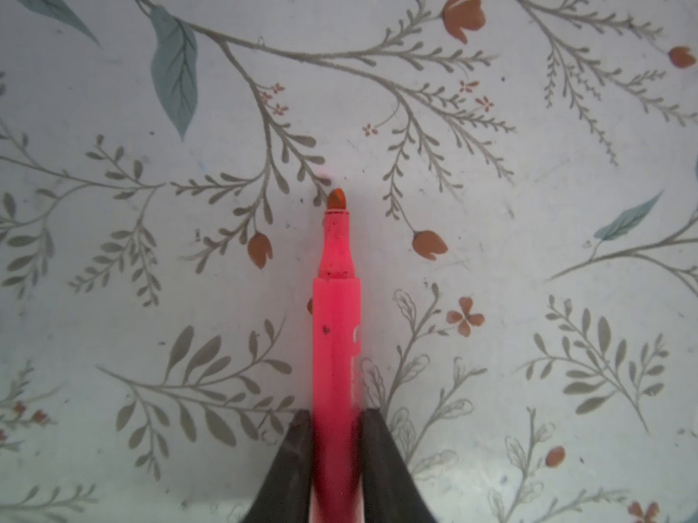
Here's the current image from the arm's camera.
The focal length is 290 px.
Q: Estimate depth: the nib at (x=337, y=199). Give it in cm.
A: From where the picture was taken, the nib at (x=337, y=199) is about 9.8 centimetres away.
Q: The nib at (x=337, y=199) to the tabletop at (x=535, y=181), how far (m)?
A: The direct distance between the nib at (x=337, y=199) and the tabletop at (x=535, y=181) works out to 0.069 metres.
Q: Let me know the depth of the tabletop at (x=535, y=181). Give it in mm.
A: From where the picture was taken, the tabletop at (x=535, y=181) is about 103 millimetres away.
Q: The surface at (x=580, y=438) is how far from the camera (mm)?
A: Relative to the camera, the surface at (x=580, y=438) sits at a depth of 105 millimetres.
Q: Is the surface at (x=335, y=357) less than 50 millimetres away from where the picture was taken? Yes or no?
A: no
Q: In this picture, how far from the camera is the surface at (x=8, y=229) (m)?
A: The distance from the camera to the surface at (x=8, y=229) is 0.091 metres.
